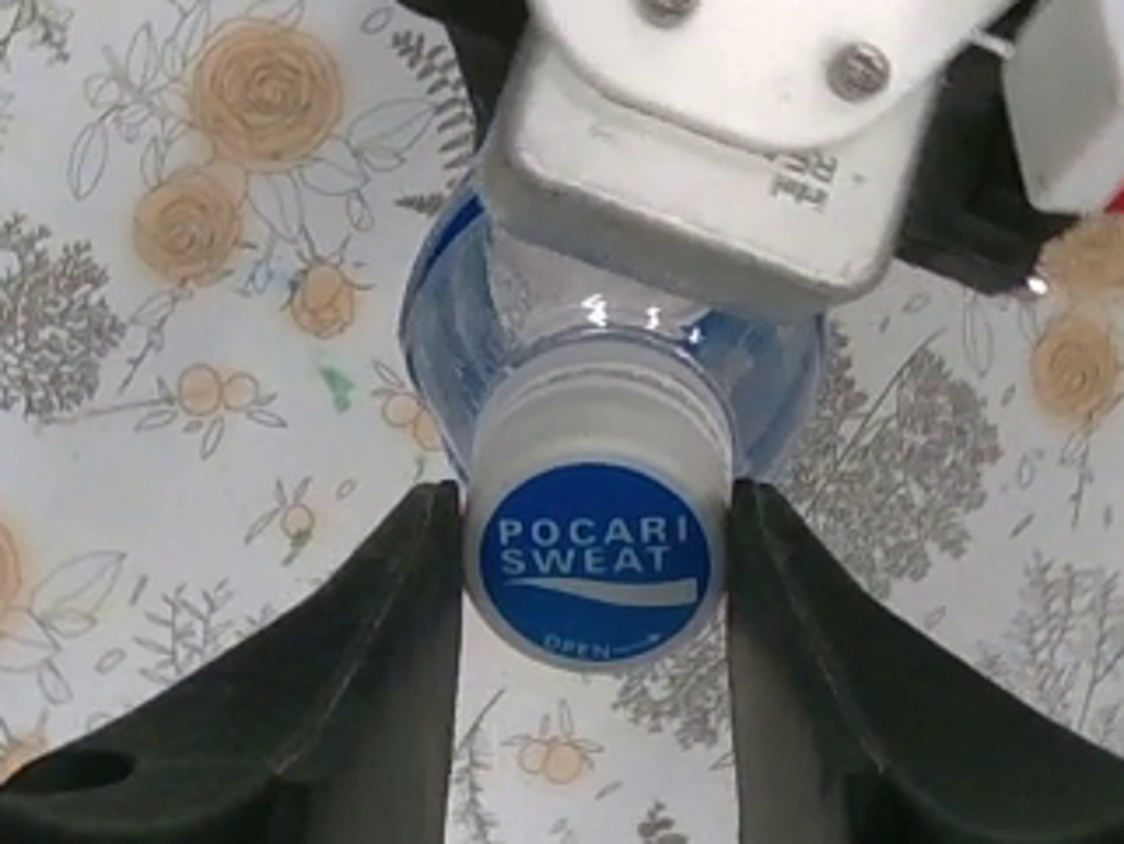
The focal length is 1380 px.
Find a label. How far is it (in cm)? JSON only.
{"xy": [597, 562], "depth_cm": 13.8}
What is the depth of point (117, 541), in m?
0.348
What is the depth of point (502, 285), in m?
0.171
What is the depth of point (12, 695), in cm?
34.1
